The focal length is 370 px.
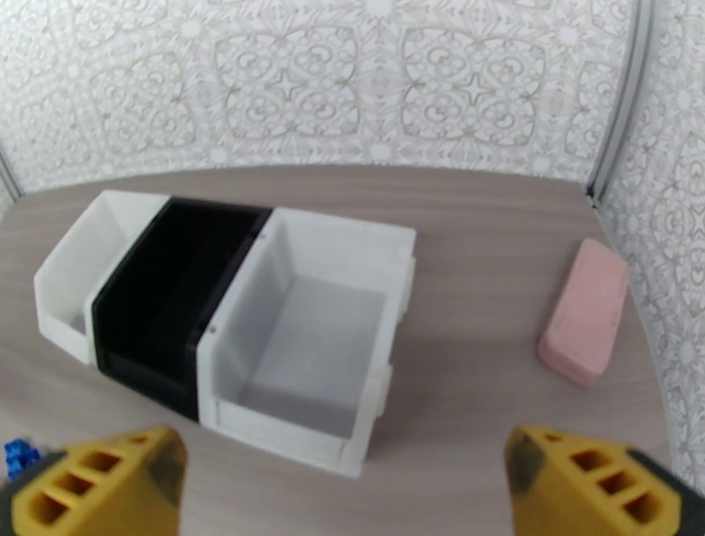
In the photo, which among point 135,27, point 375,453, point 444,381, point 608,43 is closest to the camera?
point 375,453

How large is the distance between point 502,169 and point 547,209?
10.9cm

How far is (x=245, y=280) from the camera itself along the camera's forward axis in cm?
26.1

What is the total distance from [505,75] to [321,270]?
0.339 meters

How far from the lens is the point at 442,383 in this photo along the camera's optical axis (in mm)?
283

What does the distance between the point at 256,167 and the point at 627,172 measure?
1.806 feet

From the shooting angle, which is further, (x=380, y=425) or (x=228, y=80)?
(x=228, y=80)

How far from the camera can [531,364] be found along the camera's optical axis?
0.286 meters

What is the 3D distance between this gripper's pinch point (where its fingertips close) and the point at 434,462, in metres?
0.186

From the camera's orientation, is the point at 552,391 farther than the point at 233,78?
No

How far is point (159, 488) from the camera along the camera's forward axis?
72 mm

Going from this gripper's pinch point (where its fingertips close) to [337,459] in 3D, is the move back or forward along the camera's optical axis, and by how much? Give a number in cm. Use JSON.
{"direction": "forward", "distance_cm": 12.6}

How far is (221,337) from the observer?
0.235 m

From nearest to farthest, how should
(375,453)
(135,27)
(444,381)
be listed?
(375,453)
(444,381)
(135,27)

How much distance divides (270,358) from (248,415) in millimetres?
78

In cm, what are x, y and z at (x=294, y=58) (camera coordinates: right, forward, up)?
(-6.7, 40.1, 26.8)

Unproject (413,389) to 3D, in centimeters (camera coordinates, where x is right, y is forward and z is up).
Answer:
(5.2, 28.2, -9.3)

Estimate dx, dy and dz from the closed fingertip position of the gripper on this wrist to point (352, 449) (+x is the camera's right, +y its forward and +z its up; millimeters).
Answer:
(1, 122, -61)

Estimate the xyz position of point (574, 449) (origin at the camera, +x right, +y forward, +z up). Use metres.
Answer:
(0.056, 0.069, -0.044)

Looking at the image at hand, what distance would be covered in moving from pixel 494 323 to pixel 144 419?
32.8 centimetres

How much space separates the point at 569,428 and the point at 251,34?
54.2cm

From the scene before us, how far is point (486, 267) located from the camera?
362 millimetres

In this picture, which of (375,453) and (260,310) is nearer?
(375,453)

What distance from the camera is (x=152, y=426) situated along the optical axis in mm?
262

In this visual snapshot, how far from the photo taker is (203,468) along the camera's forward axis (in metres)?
0.239

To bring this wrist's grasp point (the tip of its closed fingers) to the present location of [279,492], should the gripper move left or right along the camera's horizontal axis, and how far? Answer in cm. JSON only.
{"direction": "left", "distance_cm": 5.2}

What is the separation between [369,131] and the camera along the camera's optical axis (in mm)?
477
